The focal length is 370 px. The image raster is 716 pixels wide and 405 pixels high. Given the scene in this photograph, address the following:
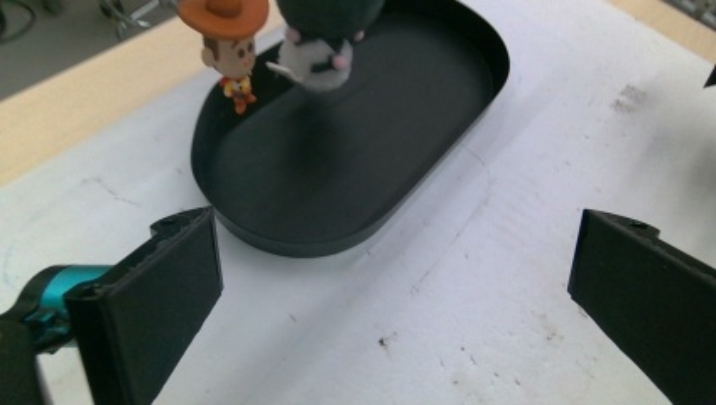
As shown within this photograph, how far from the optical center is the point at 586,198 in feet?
0.991

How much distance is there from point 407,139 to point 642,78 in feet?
0.946

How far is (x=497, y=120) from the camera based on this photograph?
326 millimetres

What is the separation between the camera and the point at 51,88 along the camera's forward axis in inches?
11.55

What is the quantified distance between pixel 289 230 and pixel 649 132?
35.4 cm

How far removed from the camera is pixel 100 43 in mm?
1101

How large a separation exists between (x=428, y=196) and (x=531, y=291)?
3.87 inches

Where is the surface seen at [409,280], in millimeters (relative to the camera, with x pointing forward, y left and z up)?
(246, -34, -53)

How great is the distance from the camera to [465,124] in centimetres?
31.6

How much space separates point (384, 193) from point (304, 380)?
5.34 inches

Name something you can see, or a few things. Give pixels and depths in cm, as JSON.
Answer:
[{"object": "grey toy", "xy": [316, 59], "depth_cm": 23.5}, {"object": "tray", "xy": [279, 178], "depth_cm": 26.4}, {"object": "cowboy", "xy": [228, 43], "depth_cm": 17.3}]

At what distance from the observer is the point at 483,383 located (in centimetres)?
22.4

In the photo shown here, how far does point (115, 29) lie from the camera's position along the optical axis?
1.133m

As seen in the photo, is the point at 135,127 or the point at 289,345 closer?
the point at 289,345

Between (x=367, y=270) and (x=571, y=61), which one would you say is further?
(x=571, y=61)

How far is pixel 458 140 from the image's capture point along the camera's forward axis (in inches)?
11.23

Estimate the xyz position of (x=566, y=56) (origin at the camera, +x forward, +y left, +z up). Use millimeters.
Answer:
(383, -219, 154)

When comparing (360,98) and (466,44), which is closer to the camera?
(360,98)
